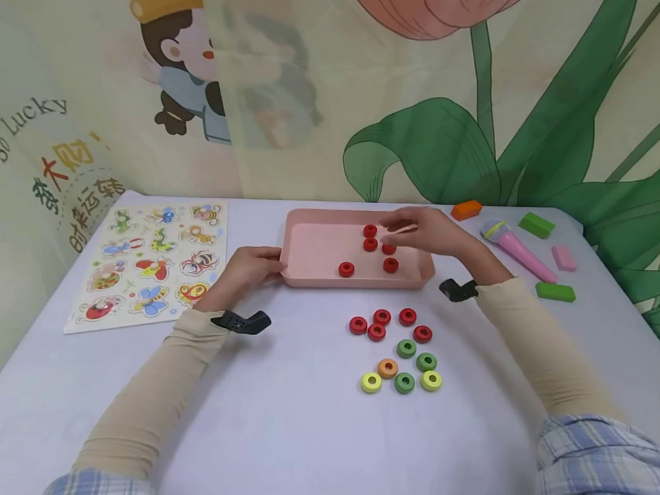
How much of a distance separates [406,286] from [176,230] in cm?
45.0

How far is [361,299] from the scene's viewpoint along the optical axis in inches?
21.96

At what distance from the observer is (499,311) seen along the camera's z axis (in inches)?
15.46

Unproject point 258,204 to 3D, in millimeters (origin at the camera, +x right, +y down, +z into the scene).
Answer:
(-151, -101, 698)

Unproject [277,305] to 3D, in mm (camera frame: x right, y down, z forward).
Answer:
(-86, 106, 545)

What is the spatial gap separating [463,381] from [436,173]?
0.445 m

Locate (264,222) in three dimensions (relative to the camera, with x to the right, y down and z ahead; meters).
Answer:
(-0.131, -0.056, 0.657)

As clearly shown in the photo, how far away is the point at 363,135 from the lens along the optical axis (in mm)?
604

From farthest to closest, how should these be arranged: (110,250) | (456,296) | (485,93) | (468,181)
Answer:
(468,181) → (110,250) → (485,93) → (456,296)

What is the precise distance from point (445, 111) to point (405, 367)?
19.13 inches

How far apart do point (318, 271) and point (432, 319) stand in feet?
0.712

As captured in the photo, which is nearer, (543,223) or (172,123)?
(172,123)

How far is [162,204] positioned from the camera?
69.4 cm

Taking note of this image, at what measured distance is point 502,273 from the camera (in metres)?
0.410

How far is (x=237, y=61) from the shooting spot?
19.52 inches

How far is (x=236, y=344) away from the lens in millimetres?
498

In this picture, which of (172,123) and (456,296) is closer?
(456,296)

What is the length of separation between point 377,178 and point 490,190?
0.841ft

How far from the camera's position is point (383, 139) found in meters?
0.610

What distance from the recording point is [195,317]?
1.337 ft

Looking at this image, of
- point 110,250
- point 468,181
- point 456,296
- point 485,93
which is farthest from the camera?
point 468,181

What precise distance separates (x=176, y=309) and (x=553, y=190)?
2.666 feet

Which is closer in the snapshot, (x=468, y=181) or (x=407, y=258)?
(x=407, y=258)
